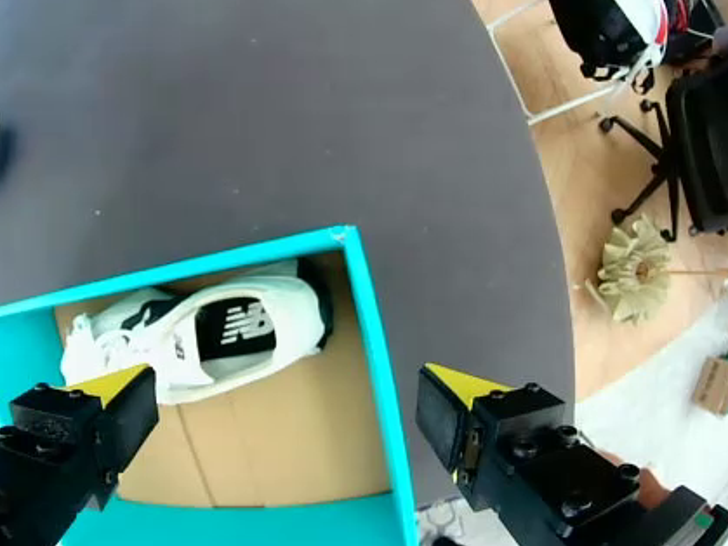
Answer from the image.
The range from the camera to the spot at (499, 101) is 0.361 m.
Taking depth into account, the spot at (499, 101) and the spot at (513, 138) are 0.043 m apart.
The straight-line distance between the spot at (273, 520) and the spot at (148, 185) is 0.398 m.
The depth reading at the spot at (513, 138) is 0.364 m.
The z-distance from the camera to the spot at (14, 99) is 0.303 m.
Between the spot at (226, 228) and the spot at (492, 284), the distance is 0.279 m.
